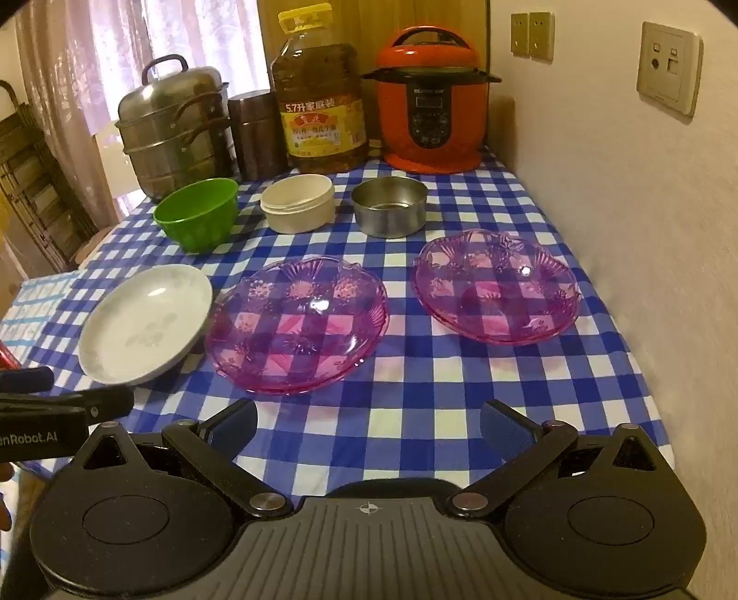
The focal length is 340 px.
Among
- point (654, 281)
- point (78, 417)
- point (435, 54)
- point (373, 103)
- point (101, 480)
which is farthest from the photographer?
point (373, 103)

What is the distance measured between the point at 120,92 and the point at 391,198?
1.859m

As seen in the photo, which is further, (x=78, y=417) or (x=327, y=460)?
(x=327, y=460)

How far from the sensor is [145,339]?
0.376 meters

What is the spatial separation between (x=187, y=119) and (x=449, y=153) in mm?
535

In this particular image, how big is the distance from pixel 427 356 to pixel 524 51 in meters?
0.575

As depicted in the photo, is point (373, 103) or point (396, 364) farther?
point (373, 103)

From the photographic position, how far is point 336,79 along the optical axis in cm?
52.4

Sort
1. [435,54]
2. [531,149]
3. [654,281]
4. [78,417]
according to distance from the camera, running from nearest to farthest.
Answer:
1. [78,417]
2. [654,281]
3. [435,54]
4. [531,149]

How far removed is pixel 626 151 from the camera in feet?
0.897

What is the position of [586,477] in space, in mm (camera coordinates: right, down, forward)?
(46, 33, 56)

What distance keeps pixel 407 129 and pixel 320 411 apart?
51.3 cm

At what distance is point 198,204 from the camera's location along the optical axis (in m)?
0.549

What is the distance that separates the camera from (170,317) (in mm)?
402

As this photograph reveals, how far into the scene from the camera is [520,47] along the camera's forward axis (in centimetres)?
44.1

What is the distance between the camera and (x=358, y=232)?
1.642ft

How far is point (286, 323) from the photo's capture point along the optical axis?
382 millimetres

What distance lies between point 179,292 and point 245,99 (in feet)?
1.449

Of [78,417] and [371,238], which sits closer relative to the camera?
[78,417]

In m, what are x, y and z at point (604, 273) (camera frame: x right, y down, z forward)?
(0.300, -0.059, 0.364)

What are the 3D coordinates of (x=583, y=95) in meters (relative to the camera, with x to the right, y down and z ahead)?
(0.289, -0.301, 0.323)

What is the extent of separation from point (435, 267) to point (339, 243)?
15.4 cm

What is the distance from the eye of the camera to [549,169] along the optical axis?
47.6cm
